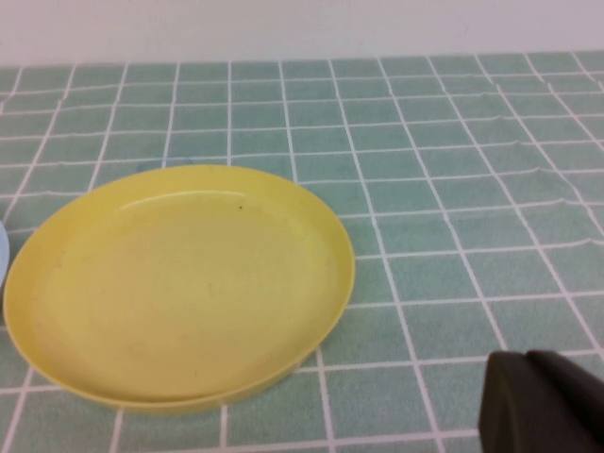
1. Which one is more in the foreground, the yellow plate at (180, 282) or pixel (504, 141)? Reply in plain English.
The yellow plate at (180, 282) is closer.
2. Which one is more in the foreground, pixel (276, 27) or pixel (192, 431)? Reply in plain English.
Pixel (192, 431) is closer.
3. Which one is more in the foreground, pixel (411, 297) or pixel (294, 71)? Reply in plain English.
Pixel (411, 297) is closer.
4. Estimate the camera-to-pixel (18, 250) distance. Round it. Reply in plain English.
Maybe 36 cm.
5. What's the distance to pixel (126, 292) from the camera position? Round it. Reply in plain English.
Around 33 cm.
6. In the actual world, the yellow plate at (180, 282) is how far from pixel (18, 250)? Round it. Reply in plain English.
Looks like 11 cm.
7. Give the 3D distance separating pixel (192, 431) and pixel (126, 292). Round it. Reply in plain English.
Around 10 cm, point to point.
